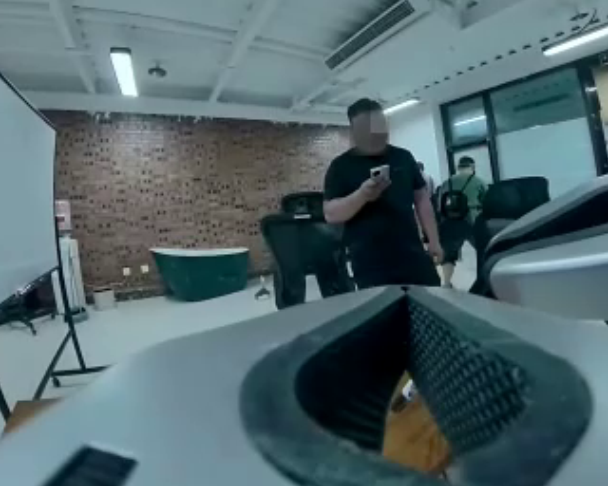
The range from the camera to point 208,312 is 366.2 centimeters.
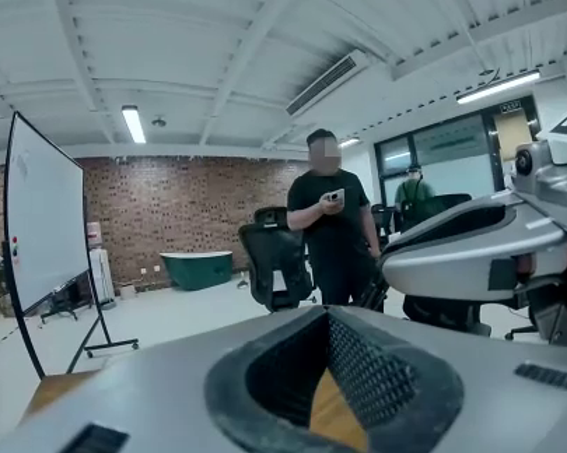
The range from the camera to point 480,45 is 124.5 centimeters.
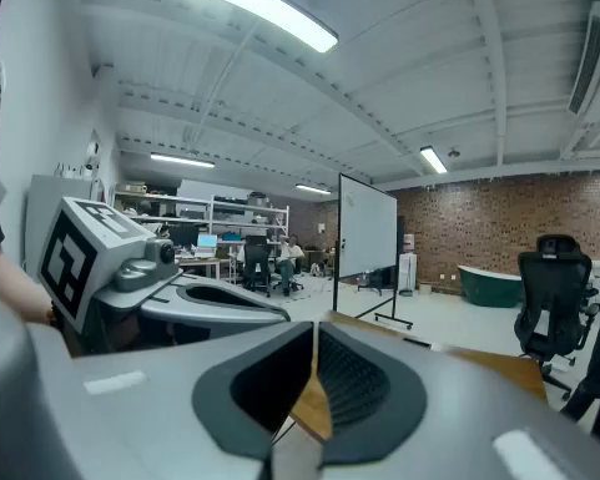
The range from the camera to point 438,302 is 304.5 centimeters.
